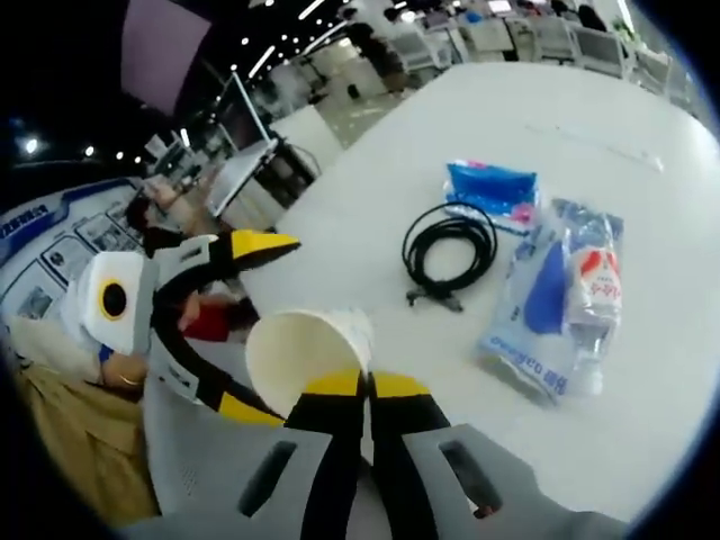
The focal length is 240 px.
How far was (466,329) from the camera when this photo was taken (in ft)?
0.709

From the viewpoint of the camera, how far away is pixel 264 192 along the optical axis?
1.712m

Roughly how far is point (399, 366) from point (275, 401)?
0.489 ft

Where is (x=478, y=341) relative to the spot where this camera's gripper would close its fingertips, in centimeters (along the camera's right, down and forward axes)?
(9.8, 1.8, 7.5)

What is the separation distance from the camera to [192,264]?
0.460ft

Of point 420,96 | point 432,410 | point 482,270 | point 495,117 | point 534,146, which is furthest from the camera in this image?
point 420,96

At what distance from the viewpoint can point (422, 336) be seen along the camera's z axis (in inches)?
9.27

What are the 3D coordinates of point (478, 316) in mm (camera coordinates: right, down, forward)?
(114, 51, 216)

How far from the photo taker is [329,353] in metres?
0.116

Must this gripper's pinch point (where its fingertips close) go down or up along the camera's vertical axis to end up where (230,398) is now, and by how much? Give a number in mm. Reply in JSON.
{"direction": "down", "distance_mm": 33}

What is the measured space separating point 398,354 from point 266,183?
1.837 meters

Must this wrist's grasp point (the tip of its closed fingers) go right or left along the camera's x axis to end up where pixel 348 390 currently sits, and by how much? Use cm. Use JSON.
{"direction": "left", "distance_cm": 1.8}

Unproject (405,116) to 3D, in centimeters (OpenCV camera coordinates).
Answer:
(11.4, -41.7, 56.8)

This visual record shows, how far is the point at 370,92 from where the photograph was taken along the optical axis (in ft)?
12.053

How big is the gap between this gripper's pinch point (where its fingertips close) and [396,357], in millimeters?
119

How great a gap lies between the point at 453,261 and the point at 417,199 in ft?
0.438

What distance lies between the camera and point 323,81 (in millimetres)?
3894

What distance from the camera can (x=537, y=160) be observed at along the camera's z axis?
27.2cm

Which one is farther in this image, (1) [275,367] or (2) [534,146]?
(2) [534,146]

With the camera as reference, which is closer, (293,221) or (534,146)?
(534,146)

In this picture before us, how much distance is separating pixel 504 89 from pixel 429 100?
0.771ft

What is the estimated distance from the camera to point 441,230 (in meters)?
0.286

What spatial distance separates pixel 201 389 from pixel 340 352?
11.0 centimetres

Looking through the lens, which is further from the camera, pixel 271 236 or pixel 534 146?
pixel 534 146

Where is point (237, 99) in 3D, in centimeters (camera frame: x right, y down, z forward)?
(-34.2, -44.8, 46.0)

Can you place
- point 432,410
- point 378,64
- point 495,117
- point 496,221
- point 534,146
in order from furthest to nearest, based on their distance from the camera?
point 378,64, point 495,117, point 534,146, point 496,221, point 432,410

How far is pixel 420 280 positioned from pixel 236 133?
75.4cm
